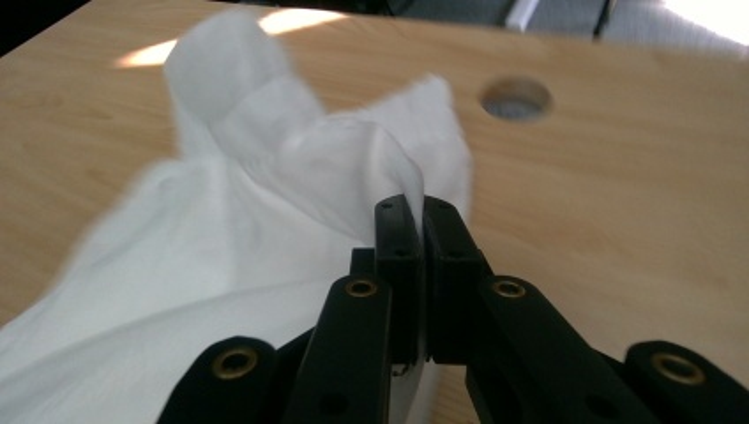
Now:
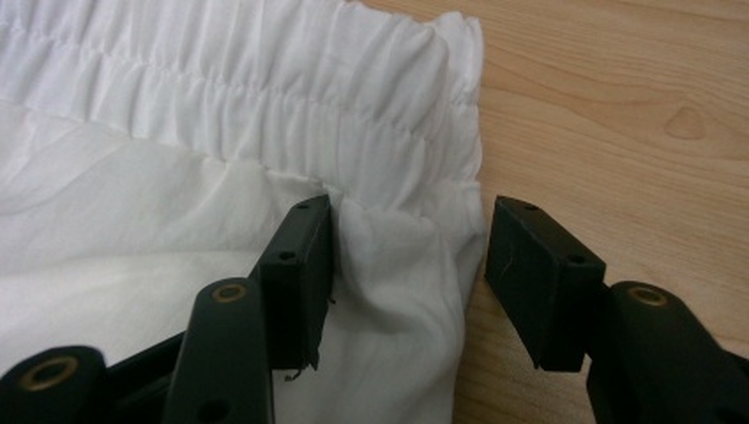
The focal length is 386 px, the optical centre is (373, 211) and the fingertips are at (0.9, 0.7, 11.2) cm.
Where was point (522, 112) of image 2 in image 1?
[489, 239]
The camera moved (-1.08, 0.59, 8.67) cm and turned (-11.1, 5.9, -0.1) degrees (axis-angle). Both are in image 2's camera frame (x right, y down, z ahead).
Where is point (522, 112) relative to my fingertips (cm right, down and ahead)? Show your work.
In image 1: (489, 239)
Lens distortion: small
With the camera's turn undone = (489, 239) rotated by (11.1, -5.9, 0.1) degrees = (447, 164)
Parallax in x = 447 - 522 = -75 px
Pixels from centre = 447 - 373 = 74 px
Depth = (focal length × move right - pixels from centre × move ahead) / parallax = (386 × (-1.08) - 74 × 8.67) / (-75) = (-416.88 - 641.58) / (-75) = -1058.46 / (-75) = 14.1 cm
Right of the camera = (x - centre x) × depth / focal length = (522 - 373) × 14.1 / 386 = 5.4 cm
Down from the camera = (y - centre y) × depth / focal length = (112 - 211) × 14.1 / 386 = -3.6 cm
Offset = (right, down, depth) - fingertips = (5.4, -3.6, 14.1) - (0.9, 0.7, 11.2) = (4.5, -4.3, 2.9) cm
Between the fingers? no
